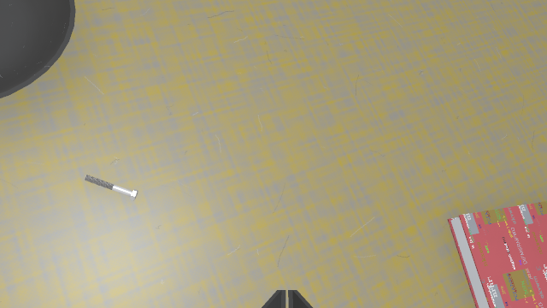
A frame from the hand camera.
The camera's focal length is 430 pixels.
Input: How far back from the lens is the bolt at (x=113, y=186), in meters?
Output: 0.268 meters
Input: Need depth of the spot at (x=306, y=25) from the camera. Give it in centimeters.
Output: 37.1 centimeters
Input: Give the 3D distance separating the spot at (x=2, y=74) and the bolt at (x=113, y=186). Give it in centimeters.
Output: 10.0 centimeters
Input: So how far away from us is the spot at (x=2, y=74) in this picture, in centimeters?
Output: 27.1 centimeters
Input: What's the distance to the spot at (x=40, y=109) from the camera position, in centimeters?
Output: 27.7 centimeters
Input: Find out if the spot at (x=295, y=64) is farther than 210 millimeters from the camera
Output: yes
